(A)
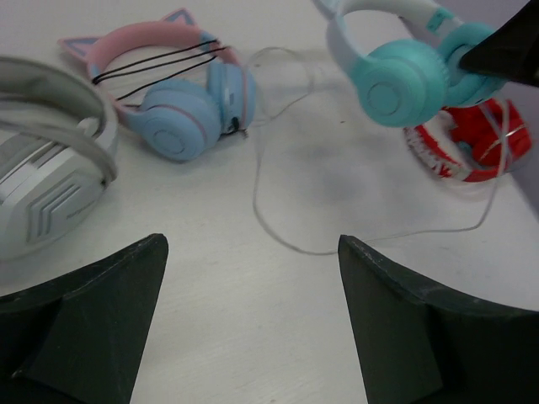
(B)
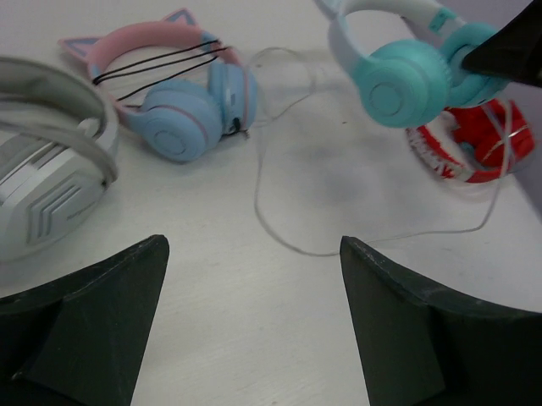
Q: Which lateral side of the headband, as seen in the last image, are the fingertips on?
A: left
